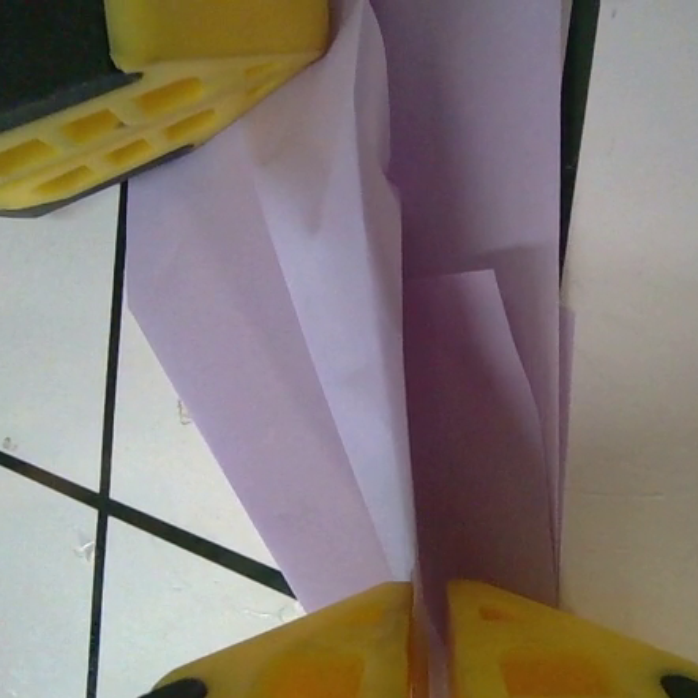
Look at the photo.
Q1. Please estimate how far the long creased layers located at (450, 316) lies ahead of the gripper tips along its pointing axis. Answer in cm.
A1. around 2.2 cm

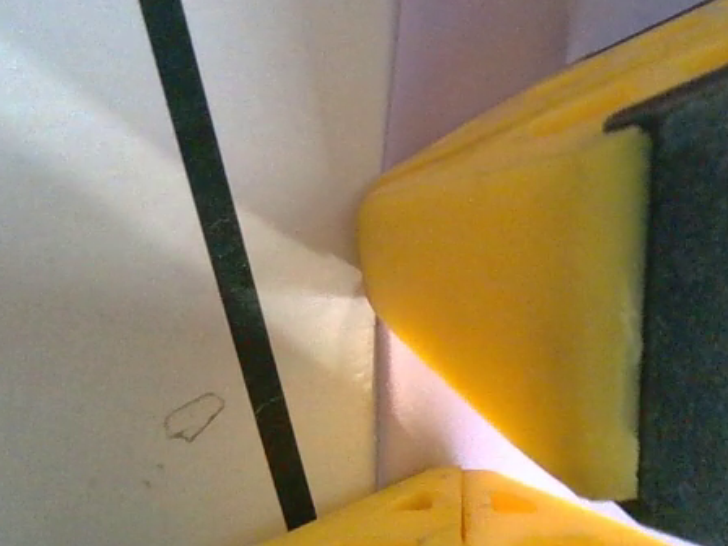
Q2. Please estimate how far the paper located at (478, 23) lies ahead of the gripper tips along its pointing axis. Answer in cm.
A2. around 2.2 cm

